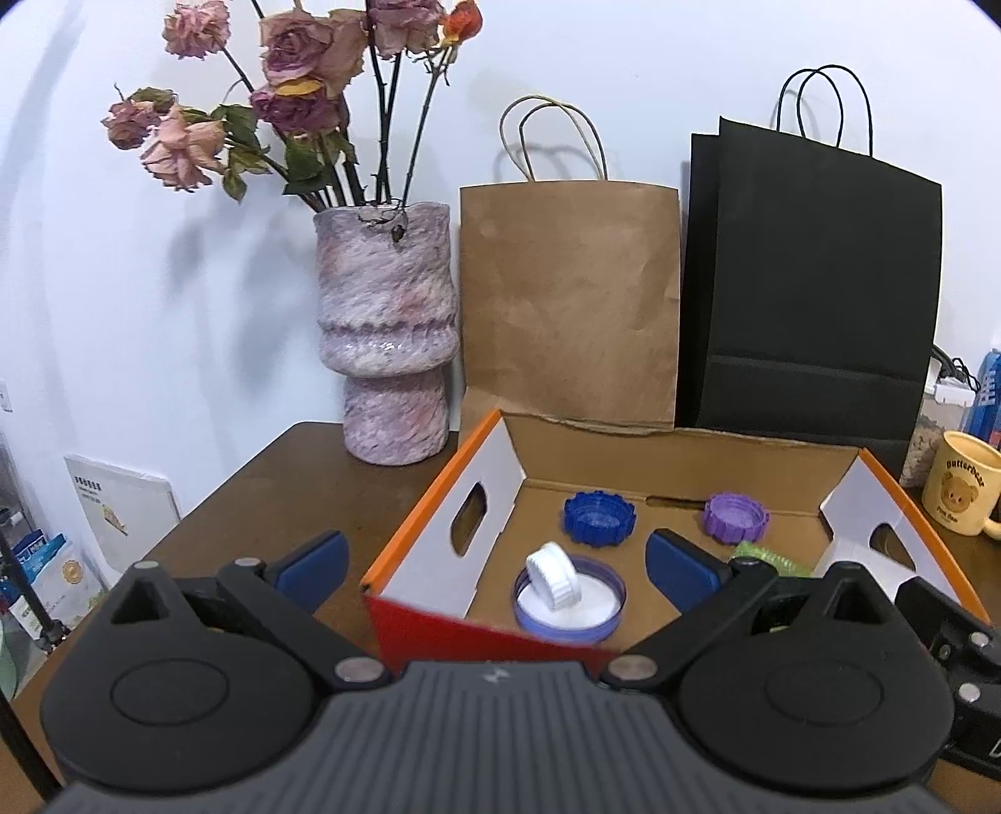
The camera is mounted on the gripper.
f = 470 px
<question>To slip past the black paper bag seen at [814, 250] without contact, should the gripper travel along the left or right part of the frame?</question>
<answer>Left.</answer>
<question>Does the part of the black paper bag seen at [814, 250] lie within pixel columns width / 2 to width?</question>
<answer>Yes.</answer>
